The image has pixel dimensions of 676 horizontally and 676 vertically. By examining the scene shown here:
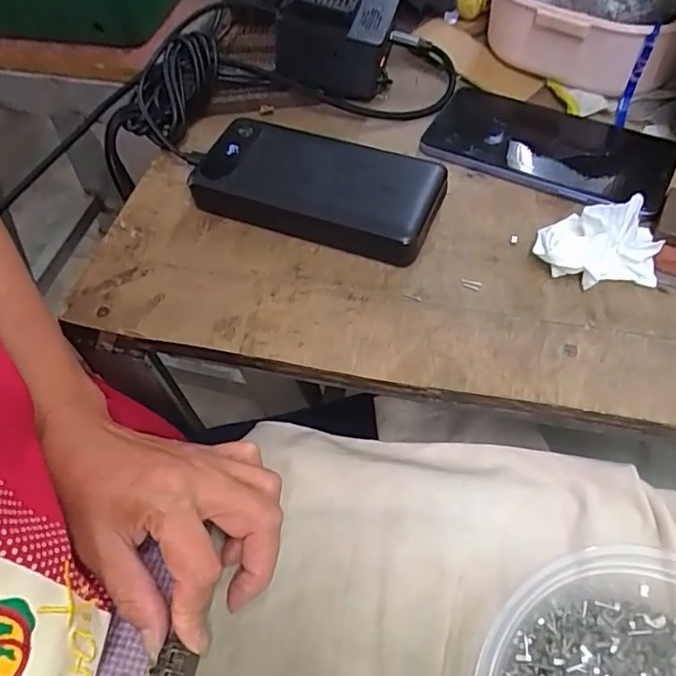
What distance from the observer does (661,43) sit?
0.359 metres

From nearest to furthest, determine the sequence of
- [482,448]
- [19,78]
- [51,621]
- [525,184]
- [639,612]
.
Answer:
[51,621]
[639,612]
[482,448]
[525,184]
[19,78]

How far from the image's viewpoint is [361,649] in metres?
0.252

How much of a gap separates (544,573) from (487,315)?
14.2 cm

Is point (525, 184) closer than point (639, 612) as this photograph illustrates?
No

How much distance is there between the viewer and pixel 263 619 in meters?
0.262

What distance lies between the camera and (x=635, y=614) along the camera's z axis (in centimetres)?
23.6

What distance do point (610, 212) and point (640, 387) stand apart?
9.6 centimetres

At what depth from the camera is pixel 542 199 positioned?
359 mm

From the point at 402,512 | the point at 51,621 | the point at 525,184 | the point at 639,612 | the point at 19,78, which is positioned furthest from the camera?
the point at 19,78

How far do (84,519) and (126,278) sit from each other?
15.6 cm

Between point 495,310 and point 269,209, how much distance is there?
0.151 metres

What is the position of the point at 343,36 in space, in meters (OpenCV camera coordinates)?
(0.004, -0.209, 0.386)

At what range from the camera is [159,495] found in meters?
0.238

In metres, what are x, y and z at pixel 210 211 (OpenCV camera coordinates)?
(-0.085, -0.084, 0.373)

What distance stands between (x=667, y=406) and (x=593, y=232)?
101 millimetres

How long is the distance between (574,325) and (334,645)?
0.678 feet

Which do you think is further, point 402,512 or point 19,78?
point 19,78

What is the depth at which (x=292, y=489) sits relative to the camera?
0.299 m

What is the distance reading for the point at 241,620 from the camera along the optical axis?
262 mm

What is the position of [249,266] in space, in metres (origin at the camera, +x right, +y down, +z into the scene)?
(-0.055, -0.044, 0.347)

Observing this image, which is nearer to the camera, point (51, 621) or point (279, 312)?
point (51, 621)

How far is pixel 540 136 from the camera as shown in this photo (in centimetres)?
43.3
